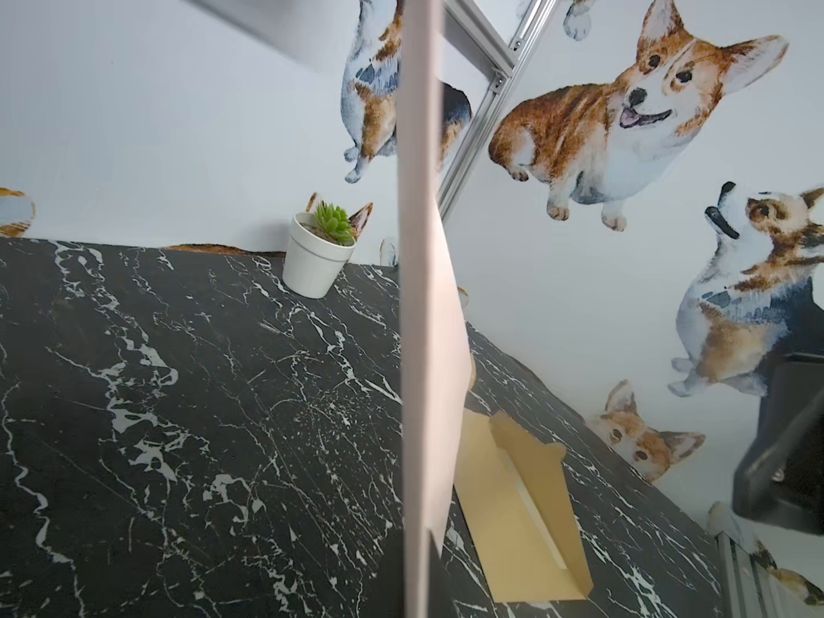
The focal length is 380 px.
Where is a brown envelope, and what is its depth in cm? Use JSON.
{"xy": [509, 473], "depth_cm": 44.8}
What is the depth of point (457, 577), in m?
0.310
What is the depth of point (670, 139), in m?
0.603
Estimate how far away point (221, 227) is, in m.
0.526
